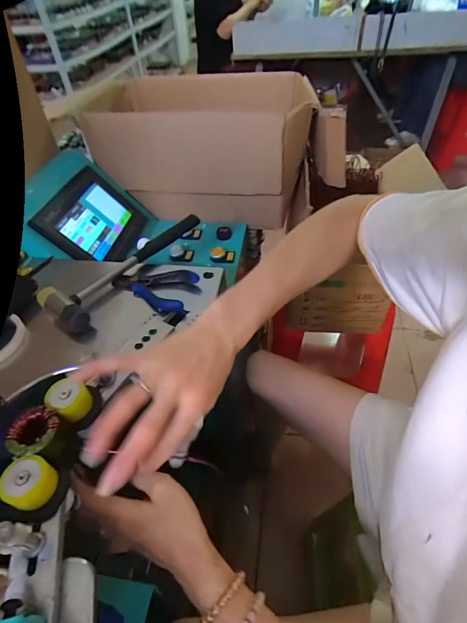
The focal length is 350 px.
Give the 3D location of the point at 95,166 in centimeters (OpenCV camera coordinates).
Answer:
(-26.6, -27.9, 66.9)

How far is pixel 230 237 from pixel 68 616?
0.57 m

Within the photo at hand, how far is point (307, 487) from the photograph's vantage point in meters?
0.93

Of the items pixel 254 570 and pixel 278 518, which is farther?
pixel 278 518

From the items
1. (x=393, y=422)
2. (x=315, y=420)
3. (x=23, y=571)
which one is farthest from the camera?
(x=315, y=420)

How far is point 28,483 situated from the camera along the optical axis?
0.27m

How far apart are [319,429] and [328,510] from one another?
1.367 feet

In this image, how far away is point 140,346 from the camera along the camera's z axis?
1.284 ft

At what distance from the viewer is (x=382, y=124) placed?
7.780 ft

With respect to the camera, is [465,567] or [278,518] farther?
[278,518]

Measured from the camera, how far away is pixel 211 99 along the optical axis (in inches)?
31.19

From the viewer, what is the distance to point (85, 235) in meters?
0.59

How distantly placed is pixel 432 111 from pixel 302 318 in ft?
6.33

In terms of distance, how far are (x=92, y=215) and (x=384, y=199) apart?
1.595ft

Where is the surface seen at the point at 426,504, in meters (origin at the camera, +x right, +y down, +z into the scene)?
(0.173, 0.173, 0.311)

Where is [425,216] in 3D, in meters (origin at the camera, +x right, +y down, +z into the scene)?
(0.166, -0.083, 0.301)

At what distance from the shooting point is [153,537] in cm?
31.3

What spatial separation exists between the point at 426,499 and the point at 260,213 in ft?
1.81

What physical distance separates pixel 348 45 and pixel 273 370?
1684 mm

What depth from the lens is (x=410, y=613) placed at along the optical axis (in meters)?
0.32

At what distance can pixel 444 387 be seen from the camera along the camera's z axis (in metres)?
0.28

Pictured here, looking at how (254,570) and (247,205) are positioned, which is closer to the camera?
(247,205)

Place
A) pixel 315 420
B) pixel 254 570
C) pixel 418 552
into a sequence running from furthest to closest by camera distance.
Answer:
pixel 254 570 → pixel 315 420 → pixel 418 552
